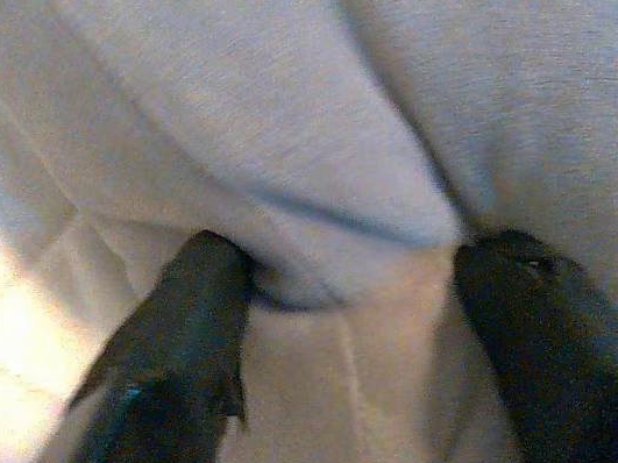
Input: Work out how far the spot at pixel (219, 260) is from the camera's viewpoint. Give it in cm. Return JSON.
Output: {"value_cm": 8}
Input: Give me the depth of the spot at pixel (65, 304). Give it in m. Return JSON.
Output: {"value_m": 0.13}
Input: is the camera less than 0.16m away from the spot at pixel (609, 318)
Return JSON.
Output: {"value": true}
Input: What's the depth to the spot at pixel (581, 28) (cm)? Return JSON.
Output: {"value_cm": 7}
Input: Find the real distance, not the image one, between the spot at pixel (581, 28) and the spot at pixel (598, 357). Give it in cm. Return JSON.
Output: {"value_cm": 5}
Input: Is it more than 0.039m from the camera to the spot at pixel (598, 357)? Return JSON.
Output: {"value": true}
